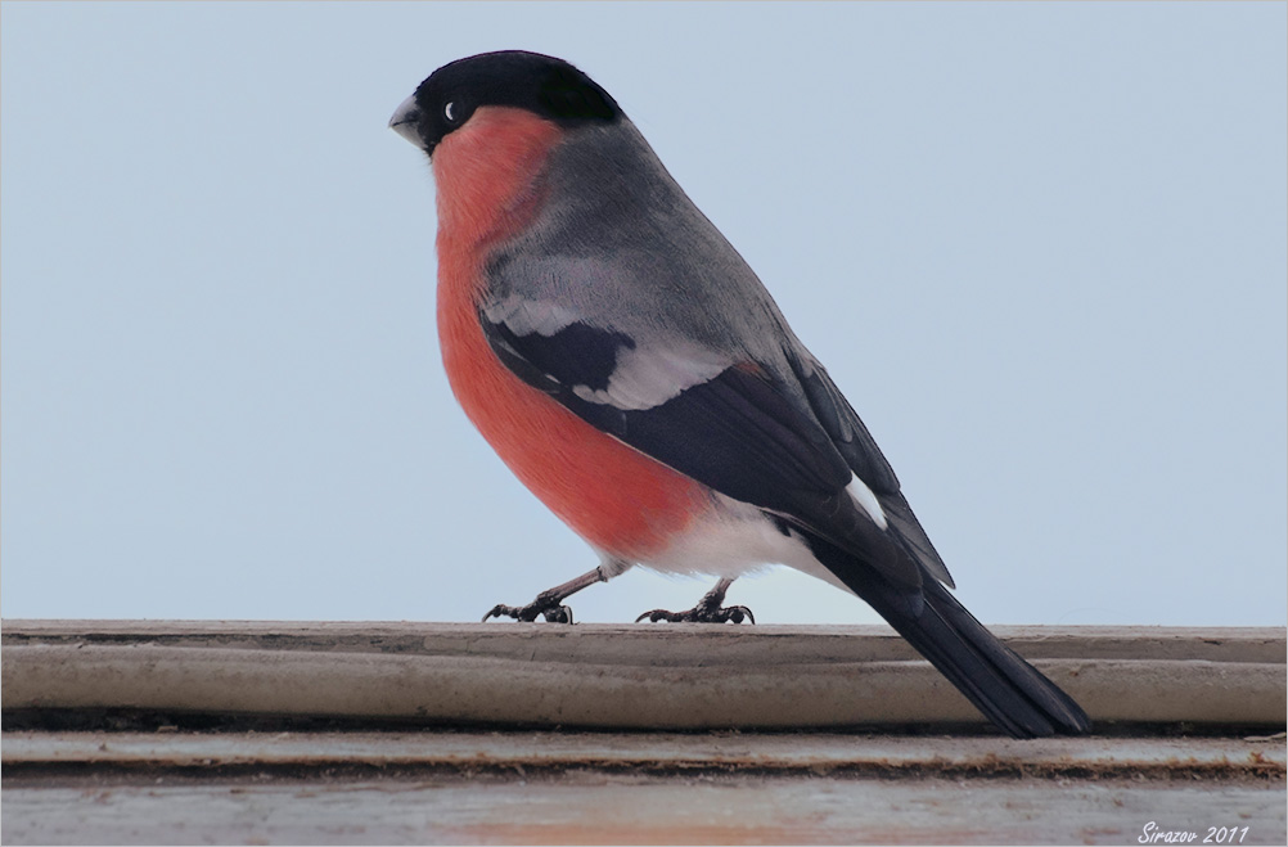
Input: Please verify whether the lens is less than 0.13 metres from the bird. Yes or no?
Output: No.
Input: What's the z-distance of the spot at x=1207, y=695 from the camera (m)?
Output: 0.247 metres.
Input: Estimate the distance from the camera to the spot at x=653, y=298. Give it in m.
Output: 0.295 metres.
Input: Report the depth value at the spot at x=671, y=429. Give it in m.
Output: 0.283 metres.
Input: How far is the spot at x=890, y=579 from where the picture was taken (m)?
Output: 0.261 metres.
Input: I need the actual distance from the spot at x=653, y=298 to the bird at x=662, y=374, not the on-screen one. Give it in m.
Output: 0.015 metres.
